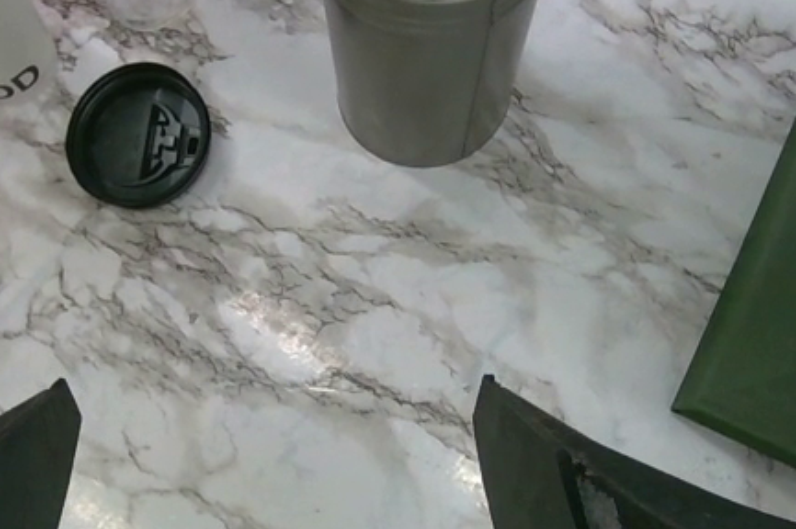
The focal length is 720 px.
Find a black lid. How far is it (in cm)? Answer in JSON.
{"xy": [140, 125], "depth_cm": 45.6}
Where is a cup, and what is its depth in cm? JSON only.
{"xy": [427, 70], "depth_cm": 33.5}
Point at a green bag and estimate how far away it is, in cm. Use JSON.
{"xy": [785, 377], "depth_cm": 26.8}
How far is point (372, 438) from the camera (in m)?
0.406
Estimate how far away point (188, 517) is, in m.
0.409
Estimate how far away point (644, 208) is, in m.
0.414
